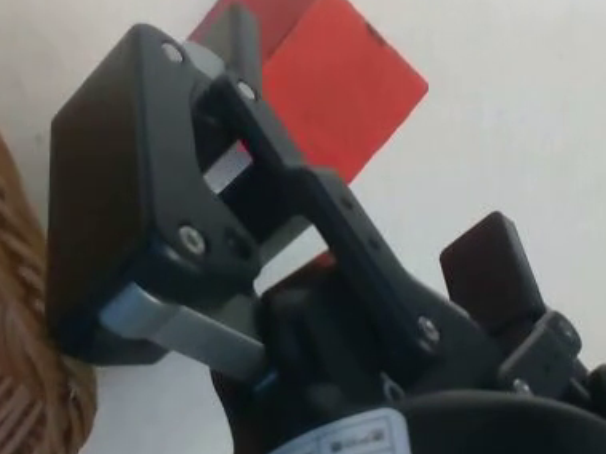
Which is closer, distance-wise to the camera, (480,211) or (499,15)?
(499,15)

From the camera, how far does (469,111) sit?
359mm

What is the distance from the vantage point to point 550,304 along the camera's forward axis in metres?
0.42

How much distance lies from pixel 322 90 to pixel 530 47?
11.3cm

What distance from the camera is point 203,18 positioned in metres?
0.30

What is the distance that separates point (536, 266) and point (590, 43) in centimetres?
9.1

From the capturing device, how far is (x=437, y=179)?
36.6cm

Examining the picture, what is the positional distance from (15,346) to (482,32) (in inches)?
7.60

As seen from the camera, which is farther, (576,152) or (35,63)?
(576,152)

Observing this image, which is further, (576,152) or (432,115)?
(576,152)

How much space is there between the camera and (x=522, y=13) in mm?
351

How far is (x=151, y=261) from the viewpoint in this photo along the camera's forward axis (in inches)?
5.26

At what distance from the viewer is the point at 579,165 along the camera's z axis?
393 mm

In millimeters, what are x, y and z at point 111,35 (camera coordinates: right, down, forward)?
(-57, -57, 292)

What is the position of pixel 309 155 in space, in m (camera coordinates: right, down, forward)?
(0.002, -0.021, 0.283)

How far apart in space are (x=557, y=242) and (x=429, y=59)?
10.8 centimetres

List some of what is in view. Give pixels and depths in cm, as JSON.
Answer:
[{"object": "cube", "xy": [325, 69], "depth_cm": 27.6}]

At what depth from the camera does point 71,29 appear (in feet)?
0.94
